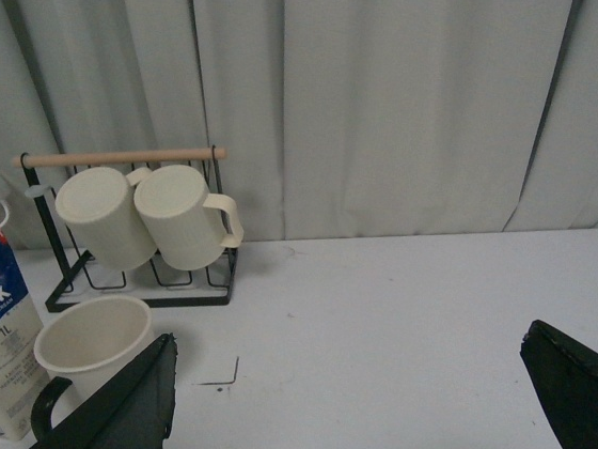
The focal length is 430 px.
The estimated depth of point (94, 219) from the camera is 418 mm.
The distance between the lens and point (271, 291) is 539 mm.
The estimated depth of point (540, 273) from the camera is 557 mm.
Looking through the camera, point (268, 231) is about 638 mm away.
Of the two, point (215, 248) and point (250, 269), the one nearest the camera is point (215, 248).
